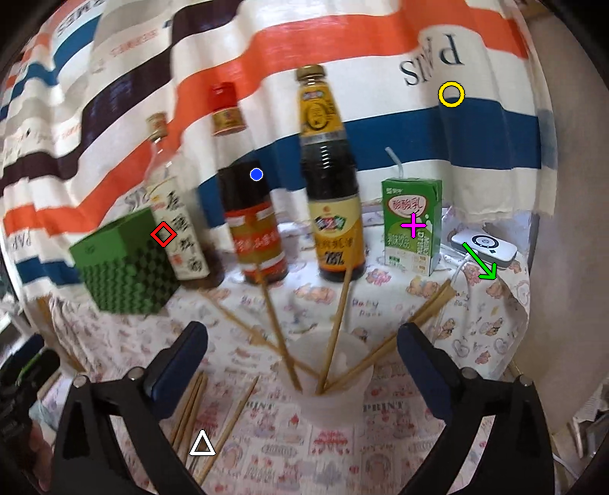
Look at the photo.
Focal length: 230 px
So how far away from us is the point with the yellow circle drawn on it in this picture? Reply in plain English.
The range from the camera to the point with the yellow circle drawn on it is 5.2 inches.

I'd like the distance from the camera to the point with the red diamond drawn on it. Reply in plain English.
In this image, the depth of the point with the red diamond drawn on it is roughly 10.7 inches.

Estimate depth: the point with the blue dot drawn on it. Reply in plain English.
The camera is separated from the point with the blue dot drawn on it by 9.7 inches.

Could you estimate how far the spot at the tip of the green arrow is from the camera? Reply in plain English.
The depth of the spot at the tip of the green arrow is 8.7 inches.

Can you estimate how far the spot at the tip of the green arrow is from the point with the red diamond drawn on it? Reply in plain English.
The distance separating the point with the red diamond drawn on it and the spot at the tip of the green arrow is roughly 17.1 inches.

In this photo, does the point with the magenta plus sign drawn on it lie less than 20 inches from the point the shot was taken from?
Yes.

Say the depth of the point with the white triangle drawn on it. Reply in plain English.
The point with the white triangle drawn on it lies at roughly 8.4 inches from the camera.

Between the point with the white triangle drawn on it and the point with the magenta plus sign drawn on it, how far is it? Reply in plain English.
As the crow flies, the point with the magenta plus sign drawn on it to the point with the white triangle drawn on it is 15.0 inches.

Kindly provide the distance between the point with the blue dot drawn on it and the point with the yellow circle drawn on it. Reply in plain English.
As the crow flies, the point with the blue dot drawn on it to the point with the yellow circle drawn on it is 8.6 inches.

